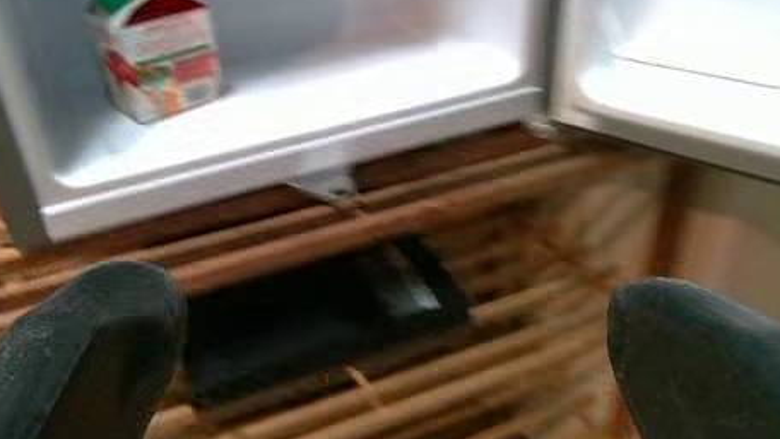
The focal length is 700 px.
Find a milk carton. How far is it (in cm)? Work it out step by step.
Pixel: (158, 45)
Edge pixels: (100, 52), (213, 24)
Size in pixels = √((213 − 100)² + (52 − 24)²) = 116 px
True size ≈ 8.2 cm
Depth = focal length × true size / size in pixels = 700 × 8.2 / 116 = 49.5 cm
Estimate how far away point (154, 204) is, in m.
0.447
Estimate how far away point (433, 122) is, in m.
0.504
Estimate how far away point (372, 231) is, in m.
0.449
